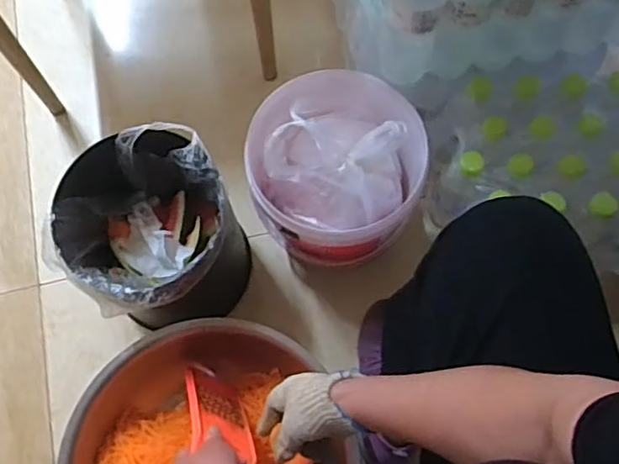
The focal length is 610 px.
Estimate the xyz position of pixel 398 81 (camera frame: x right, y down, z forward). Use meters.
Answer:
(0.122, -0.207, 0.834)

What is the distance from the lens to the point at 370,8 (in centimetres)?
82.5

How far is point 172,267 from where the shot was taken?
0.84 metres

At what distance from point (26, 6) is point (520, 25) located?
91.8cm

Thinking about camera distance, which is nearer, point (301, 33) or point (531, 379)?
point (531, 379)

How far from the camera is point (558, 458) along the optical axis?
1.399ft

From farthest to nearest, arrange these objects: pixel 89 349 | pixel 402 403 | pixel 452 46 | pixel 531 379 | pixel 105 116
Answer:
pixel 105 116
pixel 89 349
pixel 452 46
pixel 402 403
pixel 531 379

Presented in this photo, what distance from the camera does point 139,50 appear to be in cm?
113.0

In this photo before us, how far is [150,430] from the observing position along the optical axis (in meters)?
0.85

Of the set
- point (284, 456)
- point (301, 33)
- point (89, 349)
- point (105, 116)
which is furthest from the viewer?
point (301, 33)

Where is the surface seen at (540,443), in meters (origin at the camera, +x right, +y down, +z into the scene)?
(0.167, 0.153, 0.438)

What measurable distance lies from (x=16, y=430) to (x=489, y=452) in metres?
0.73

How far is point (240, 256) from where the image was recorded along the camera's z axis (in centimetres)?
97.7

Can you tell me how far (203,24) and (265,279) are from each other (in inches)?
19.99

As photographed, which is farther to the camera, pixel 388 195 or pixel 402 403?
pixel 388 195

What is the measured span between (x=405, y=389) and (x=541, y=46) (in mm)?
527

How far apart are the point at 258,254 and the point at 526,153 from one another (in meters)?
0.43

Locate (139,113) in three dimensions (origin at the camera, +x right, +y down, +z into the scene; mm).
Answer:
(-301, -209, 1072)

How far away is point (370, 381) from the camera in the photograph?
1.834 feet

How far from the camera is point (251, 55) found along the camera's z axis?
42.99 inches

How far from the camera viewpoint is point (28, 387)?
917 millimetres

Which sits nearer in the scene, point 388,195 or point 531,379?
point 531,379

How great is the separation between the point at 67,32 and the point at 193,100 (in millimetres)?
294
